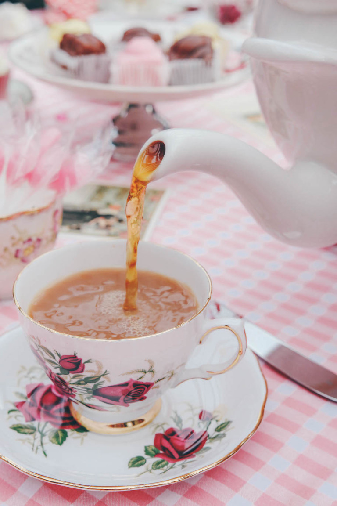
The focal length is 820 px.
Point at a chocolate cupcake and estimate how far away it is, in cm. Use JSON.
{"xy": [83, 57], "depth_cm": 75.9}
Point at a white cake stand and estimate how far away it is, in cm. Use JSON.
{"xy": [132, 97], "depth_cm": 70.0}
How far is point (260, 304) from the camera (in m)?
0.545
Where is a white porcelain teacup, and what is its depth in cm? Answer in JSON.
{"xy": [123, 363], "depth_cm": 42.0}
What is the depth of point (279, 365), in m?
0.487
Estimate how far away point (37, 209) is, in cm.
52.8
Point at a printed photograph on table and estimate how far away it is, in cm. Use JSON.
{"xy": [107, 210], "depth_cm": 64.8}
